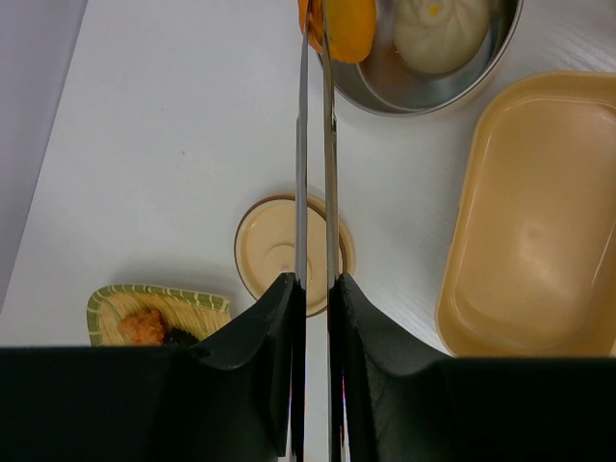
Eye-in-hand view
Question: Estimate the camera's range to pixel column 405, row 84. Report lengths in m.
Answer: 0.265 m.

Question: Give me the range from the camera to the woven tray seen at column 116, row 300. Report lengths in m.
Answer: 0.423 m.

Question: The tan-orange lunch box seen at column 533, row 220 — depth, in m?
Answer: 0.252 m.

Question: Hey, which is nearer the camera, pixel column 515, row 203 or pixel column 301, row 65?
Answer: Pixel column 515, row 203.

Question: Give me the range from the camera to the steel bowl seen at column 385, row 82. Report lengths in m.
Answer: 0.269 m.

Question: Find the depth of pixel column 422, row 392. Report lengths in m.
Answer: 0.033 m.

